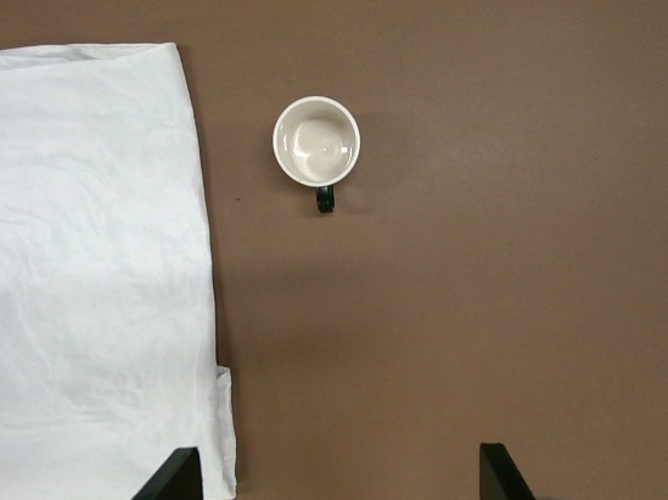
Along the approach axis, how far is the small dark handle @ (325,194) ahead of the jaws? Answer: About 15.2 in
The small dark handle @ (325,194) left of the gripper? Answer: Yes
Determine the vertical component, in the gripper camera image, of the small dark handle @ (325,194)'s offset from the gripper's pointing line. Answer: Up 4.5 in
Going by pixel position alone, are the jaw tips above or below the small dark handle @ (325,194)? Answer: Below
